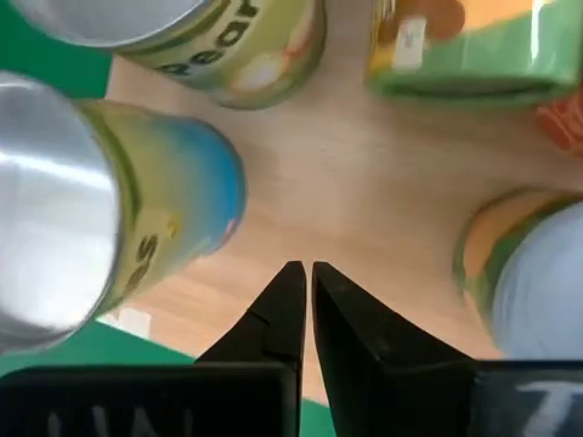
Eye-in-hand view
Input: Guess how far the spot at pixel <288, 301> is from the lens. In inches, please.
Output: Maybe 3.1 inches.
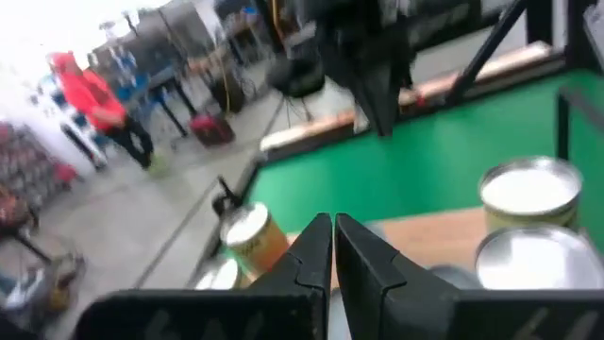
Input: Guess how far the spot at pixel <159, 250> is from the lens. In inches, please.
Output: Maybe 101.0 inches.
